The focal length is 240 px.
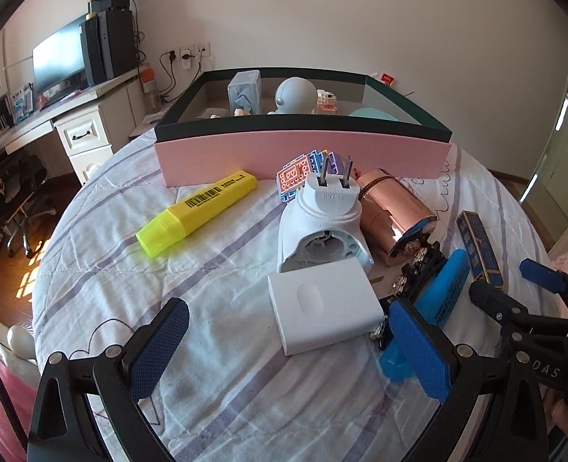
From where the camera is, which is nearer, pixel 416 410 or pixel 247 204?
pixel 416 410

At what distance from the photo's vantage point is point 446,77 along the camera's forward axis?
111.4 centimetres

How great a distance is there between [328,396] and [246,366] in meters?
0.042

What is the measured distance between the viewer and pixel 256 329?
0.117 m

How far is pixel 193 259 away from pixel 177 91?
1.374m

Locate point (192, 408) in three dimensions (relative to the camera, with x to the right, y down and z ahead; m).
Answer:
(-0.043, 0.083, 0.084)

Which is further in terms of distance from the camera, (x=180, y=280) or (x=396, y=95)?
(x=396, y=95)

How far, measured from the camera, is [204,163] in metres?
0.188

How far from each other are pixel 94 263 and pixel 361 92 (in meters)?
0.448

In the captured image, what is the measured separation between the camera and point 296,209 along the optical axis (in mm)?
130

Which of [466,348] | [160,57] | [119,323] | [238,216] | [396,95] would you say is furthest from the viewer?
[160,57]

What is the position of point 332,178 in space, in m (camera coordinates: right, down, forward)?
(0.026, -0.028, 0.126)

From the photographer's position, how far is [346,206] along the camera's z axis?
0.397ft

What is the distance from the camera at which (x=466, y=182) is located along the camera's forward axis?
22.6cm

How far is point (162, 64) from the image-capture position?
0.976 metres

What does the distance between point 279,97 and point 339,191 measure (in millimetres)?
152

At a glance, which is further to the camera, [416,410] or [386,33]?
[386,33]

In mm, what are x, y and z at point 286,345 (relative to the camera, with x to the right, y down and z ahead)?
(1, 50, 97)

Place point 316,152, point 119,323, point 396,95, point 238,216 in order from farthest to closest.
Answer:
1. point 396,95
2. point 238,216
3. point 316,152
4. point 119,323

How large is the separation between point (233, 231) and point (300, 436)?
131 mm

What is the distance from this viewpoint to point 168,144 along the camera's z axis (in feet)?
0.556

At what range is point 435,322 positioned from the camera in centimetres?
10.1

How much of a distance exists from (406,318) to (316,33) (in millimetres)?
1413
